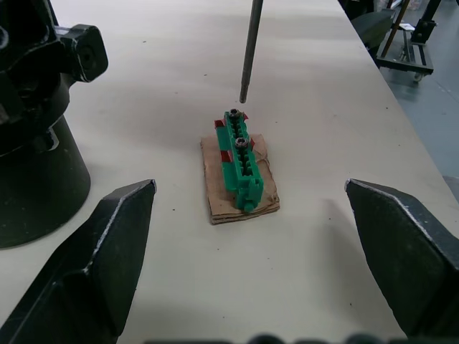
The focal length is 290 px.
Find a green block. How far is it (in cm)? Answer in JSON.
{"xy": [242, 178], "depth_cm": 9.8}
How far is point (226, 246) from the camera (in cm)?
9.8
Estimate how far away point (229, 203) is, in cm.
10.6
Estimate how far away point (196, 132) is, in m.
0.145
